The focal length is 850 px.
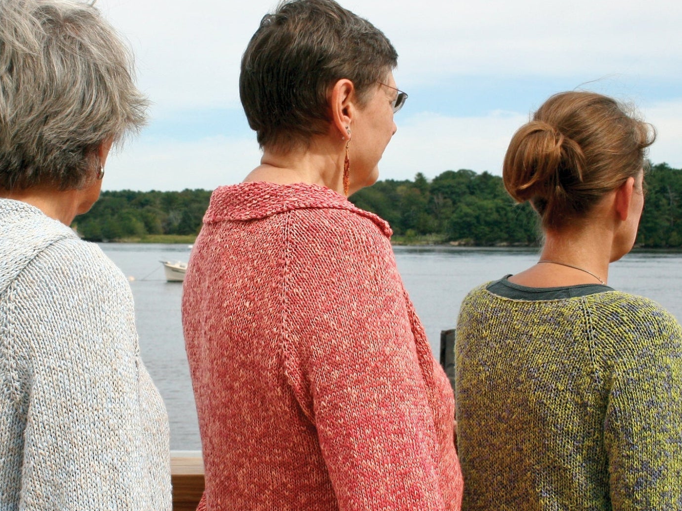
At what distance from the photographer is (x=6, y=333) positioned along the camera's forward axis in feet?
3.82

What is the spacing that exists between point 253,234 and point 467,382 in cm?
63

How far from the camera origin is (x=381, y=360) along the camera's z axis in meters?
1.25

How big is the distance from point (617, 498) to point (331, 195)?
716 millimetres

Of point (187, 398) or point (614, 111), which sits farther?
point (187, 398)

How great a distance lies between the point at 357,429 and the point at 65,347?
1.40 ft

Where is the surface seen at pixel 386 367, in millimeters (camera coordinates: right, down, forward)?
(67, 165, 1255)

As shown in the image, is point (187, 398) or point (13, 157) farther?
point (187, 398)

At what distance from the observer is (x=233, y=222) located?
4.67ft

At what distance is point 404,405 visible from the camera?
1256 mm

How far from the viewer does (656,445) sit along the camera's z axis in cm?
144

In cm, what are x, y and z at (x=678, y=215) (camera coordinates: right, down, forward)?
(2594, -304, 6653)

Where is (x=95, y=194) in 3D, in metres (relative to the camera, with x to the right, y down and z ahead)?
(-0.42, -0.10, 1.45)

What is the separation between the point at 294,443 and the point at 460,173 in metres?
49.5

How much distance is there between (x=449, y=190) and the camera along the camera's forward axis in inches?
1898

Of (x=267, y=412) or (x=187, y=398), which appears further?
(x=187, y=398)

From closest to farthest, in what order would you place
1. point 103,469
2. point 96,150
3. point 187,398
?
point 103,469 → point 96,150 → point 187,398

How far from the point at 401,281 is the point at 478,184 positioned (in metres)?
48.1

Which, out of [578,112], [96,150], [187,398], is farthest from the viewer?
[187,398]

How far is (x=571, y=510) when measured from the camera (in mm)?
1531

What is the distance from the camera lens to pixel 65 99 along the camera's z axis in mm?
1308

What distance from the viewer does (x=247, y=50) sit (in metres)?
1.56

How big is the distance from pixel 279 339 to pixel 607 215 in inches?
32.8
